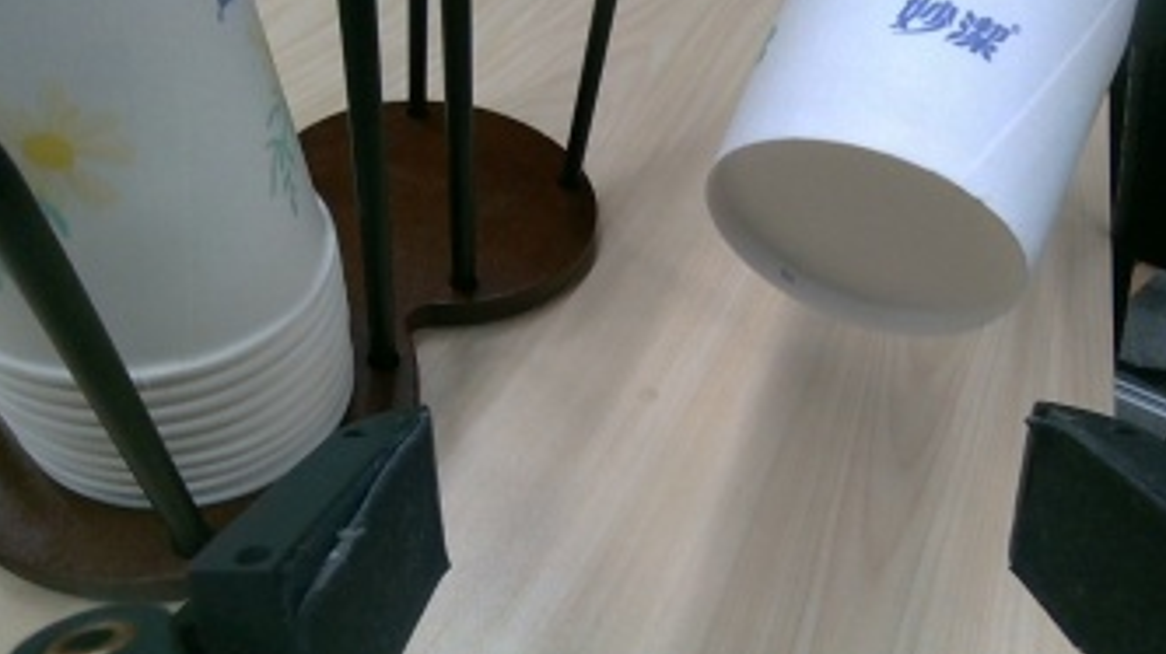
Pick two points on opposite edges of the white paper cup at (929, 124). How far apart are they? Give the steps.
Real span ≈ 4.9 cm
Opposite edges: (760, 57), (1069, 180)
Span in pixels = √((1069 - 760)² + (180 - 57)²) = 333 px
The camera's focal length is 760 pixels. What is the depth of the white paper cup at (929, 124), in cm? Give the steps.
Depth = focal length · real span / span in pixels = 760 · 4.9 / 333 = 11.2 cm
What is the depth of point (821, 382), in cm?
25.0
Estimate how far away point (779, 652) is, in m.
0.189
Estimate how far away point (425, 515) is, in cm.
9.9
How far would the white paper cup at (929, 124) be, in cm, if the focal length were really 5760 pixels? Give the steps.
Depth = focal length · real span / span in pixels = 5760 · 4.9 / 333 = 84.8 cm
